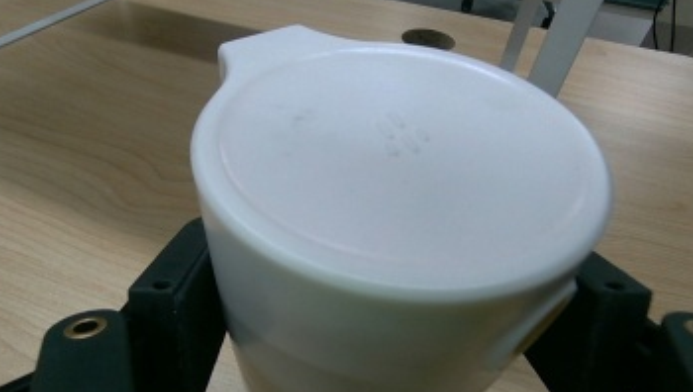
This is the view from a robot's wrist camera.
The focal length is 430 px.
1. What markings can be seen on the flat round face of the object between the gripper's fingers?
It has a few faint grey smudges or marks near the middle.
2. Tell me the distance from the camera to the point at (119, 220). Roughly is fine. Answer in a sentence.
It's 27 cm away.
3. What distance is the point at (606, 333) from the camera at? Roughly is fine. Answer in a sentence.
Its depth is about 7 cm.
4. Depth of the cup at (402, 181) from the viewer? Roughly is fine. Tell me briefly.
6 cm, roughly.
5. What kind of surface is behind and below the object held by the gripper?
A light wood-grain tabletop
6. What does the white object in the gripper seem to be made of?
Smooth ceramic or hard plastic
